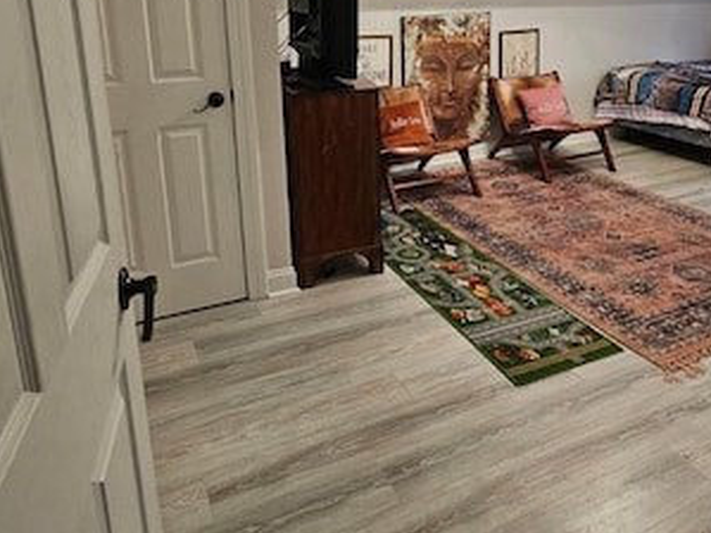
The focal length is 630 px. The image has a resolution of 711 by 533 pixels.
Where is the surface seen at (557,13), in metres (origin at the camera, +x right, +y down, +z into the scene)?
(1.68, -2.10, 4.84)

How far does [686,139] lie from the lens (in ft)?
15.1

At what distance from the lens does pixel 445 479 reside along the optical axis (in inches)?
78.1

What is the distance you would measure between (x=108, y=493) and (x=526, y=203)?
3.49 metres

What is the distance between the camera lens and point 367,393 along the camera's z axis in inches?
93.4

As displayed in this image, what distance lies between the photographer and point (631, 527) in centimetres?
179

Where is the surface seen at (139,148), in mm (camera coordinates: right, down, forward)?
(-851, -488, 2578)

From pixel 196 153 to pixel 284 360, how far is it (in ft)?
3.01

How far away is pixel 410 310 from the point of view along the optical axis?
289cm

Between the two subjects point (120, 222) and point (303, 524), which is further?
point (303, 524)

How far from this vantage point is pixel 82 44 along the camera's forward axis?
0.89 metres

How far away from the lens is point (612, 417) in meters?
2.17

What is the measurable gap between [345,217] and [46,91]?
239 centimetres

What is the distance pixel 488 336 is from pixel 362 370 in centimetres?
55

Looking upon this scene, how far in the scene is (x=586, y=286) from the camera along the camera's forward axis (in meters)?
2.99

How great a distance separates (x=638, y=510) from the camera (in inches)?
72.1

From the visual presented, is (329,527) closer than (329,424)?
Yes

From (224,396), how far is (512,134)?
2952 mm

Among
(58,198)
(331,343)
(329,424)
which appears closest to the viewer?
(58,198)

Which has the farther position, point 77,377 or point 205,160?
point 205,160

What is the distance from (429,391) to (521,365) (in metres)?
0.39

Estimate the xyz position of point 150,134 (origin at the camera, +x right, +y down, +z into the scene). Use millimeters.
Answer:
(-807, -546, 2571)

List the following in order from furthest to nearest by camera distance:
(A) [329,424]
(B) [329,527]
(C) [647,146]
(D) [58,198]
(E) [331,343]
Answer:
(C) [647,146]
(E) [331,343]
(A) [329,424]
(B) [329,527]
(D) [58,198]
